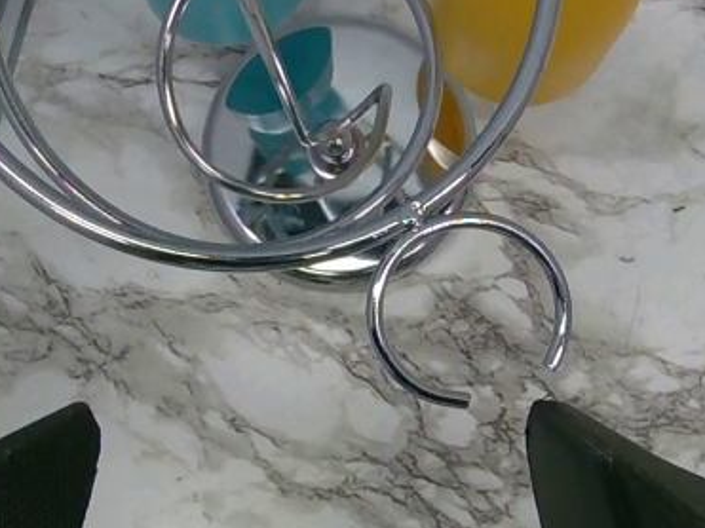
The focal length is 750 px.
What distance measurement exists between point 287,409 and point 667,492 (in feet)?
1.058

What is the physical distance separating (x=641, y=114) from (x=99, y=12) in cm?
30.5

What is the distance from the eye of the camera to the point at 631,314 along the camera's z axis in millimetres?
400

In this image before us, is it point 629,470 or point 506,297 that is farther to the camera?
point 506,297

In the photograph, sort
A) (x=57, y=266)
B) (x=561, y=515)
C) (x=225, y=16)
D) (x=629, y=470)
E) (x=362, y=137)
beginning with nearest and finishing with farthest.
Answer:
(x=629, y=470), (x=561, y=515), (x=225, y=16), (x=362, y=137), (x=57, y=266)

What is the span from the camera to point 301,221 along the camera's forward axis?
39.5 cm

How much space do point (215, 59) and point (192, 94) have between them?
0.074 ft

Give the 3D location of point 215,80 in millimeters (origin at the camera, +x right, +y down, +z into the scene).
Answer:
(-75, -100, 419)

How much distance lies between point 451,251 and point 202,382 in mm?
154

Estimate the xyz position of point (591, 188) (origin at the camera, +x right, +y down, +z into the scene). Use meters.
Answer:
(0.129, -0.040, 0.407)

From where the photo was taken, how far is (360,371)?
15.85 inches

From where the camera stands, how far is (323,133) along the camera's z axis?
38.3cm

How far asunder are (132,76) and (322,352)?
7.35 inches

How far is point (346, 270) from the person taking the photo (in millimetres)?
407

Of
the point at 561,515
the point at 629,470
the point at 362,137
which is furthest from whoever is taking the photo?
the point at 362,137

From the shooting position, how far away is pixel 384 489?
39.6cm

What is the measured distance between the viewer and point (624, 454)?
0.108 meters

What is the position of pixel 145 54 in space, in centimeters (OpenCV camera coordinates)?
(-11.5, -11.6, 42.4)

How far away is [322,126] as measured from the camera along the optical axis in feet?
1.296

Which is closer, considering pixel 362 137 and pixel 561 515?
pixel 561 515

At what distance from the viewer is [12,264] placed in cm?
41.6

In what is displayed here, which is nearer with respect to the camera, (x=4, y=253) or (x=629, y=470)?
(x=629, y=470)

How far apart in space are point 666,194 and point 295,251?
0.308 m
